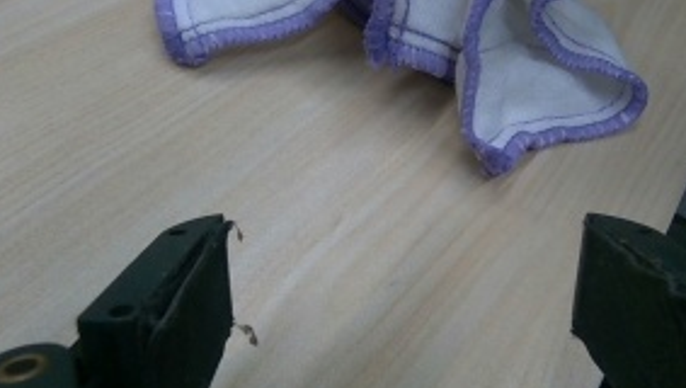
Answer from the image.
Question: Tell me how far into the scene the cloth at column 420, row 1 sits, measured from the camera. Give it in inches.
Answer: 6.3in

Question: What is the direct line distance between the cloth at column 420, row 1 and pixel column 415, row 61 in inches?
Answer: 0.7in

Question: Roughly how far is pixel column 597, row 248 from pixel column 192, row 204 in the actual scene in inches?
Answer: 4.0in

Question: What's the distance to pixel column 415, row 61 from the camera position in inches?
Answer: 6.5in

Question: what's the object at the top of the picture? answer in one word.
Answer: cloth

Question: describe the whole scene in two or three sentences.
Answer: two dark gripper fingers come in from the bottom left and bottom right, with nothing held between them. beyond them, a rumpled white fabric with purple stitched edges lies on a pale wood-grain surface and runs off the top of the picture.

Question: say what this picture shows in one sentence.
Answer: a black gripper is open over a light wood-grain surface, with a crumpled white cloth edged in purple in front of it.

